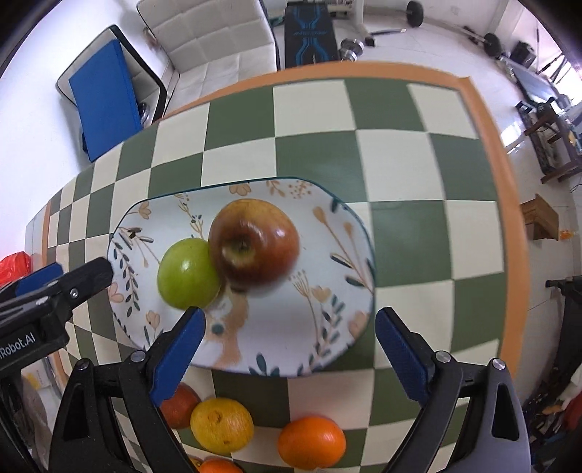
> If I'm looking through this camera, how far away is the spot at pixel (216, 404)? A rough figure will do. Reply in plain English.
The spot at pixel (216, 404) is at a depth of 17 cm.
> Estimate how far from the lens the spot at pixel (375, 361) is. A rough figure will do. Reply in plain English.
The camera is separated from the spot at pixel (375, 361) by 18 cm.
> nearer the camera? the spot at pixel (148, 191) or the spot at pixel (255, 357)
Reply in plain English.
Looking at the spot at pixel (148, 191) and the spot at pixel (255, 357), the camera sits closer to the spot at pixel (255, 357).
